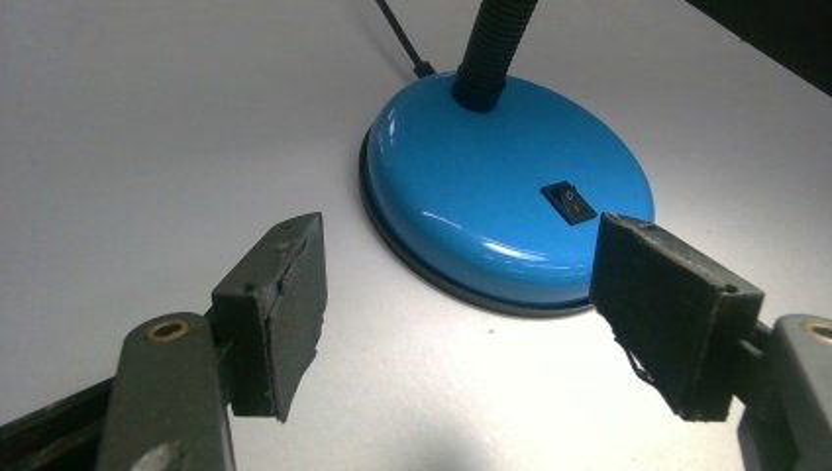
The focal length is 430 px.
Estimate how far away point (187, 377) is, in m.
0.06
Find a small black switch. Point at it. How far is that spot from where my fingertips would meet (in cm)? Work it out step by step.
Where the fingertips would meet: at (454, 259), depth ≈ 11.2 cm
Small black switch: at (562, 193), depth ≈ 17.9 cm
Ahead = object depth - fingertip depth = 17.9 - 11.2 = 6.7 cm
Right of the fingertips ≈ 5.2 cm
Down from the fingertips ≈ -2.4 cm
Distance = √(ahead² + right² + down²) = √(6.7² + 5.2² + (-2.4)²) = 8.8 cm
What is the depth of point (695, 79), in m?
0.35
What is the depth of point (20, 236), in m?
0.15
